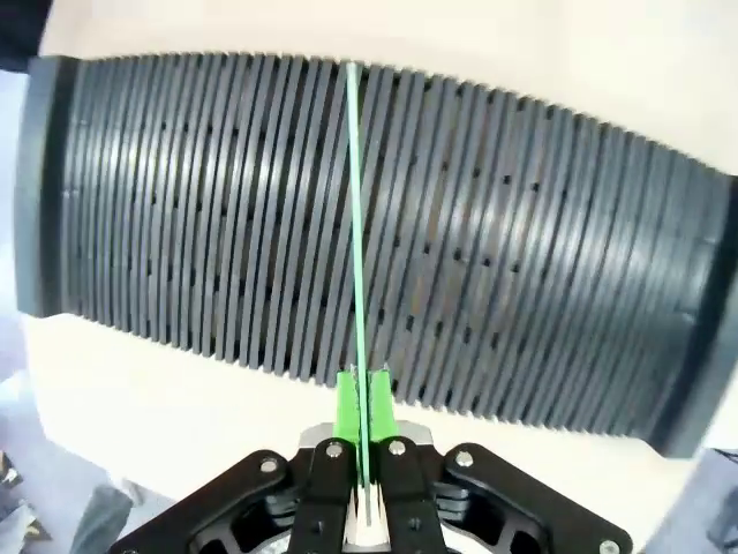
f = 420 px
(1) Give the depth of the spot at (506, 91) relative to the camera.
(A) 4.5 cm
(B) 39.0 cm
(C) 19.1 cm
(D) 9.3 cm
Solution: (C)
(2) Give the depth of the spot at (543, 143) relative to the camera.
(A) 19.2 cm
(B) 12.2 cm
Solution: (A)
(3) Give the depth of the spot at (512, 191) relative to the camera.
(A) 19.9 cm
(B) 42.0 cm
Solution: (A)
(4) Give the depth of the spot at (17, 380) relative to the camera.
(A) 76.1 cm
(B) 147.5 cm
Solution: (B)
